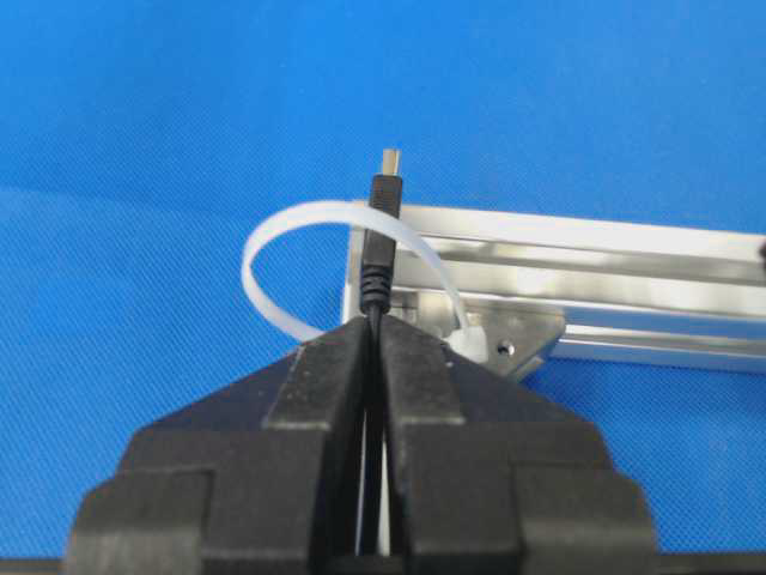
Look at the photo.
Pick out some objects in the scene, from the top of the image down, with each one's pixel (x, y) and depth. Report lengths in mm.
metal bracket: [537, 285], 200 mm
white zip tie: [470, 342], 177 mm

